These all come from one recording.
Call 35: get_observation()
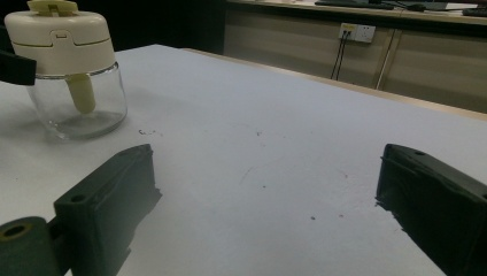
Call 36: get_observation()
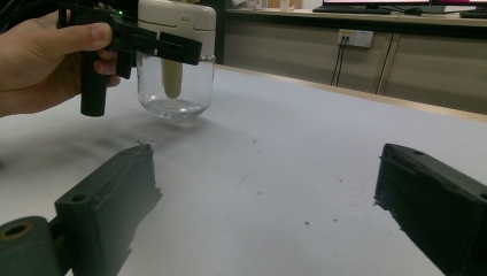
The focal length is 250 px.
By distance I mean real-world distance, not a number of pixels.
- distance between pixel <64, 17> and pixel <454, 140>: 433 mm.
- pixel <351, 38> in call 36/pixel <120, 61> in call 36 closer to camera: Pixel <120, 61> in call 36.
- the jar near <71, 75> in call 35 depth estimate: 226 mm.
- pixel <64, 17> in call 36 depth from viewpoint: 220 mm.
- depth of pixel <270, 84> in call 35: 425 mm.
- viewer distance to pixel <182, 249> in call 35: 158 mm.
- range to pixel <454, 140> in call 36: 296 mm.
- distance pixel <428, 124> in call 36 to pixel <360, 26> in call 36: 1156 mm.
